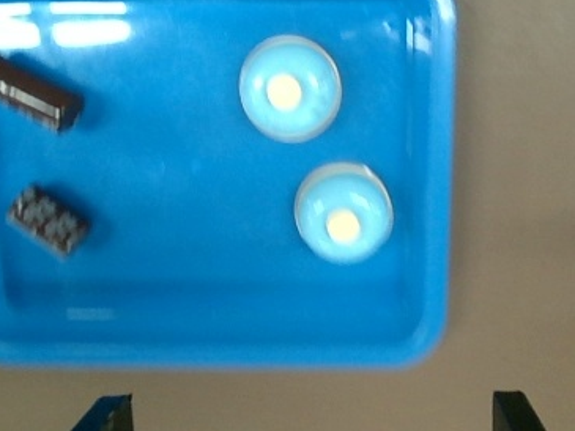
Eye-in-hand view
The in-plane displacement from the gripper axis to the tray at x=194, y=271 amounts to 9.8 cm to the left and 3.3 cm down.
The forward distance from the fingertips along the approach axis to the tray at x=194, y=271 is 26.4 cm.
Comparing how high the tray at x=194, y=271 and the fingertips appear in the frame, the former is higher.
